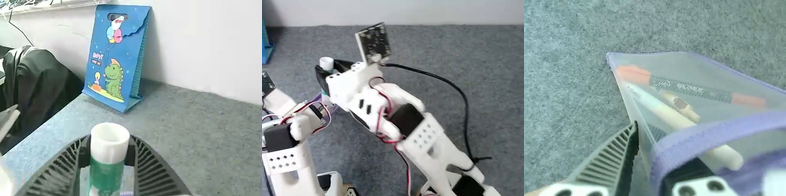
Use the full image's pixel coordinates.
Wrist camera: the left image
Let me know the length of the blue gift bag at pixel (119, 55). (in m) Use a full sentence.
Taking its longest dimension, the blue gift bag at pixel (119, 55) measures about 0.268 m.
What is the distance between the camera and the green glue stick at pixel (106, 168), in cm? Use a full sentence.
The camera is separated from the green glue stick at pixel (106, 168) by 11.4 cm.
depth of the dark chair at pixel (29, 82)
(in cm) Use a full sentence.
Looking through the camera, the dark chair at pixel (29, 82) is about 75.9 cm away.
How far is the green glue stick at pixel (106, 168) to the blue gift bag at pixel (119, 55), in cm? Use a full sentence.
As the crow flies, the green glue stick at pixel (106, 168) to the blue gift bag at pixel (119, 55) is 46.0 cm.
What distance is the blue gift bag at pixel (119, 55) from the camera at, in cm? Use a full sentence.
Relative to the camera, the blue gift bag at pixel (119, 55) sits at a depth of 54.5 cm.
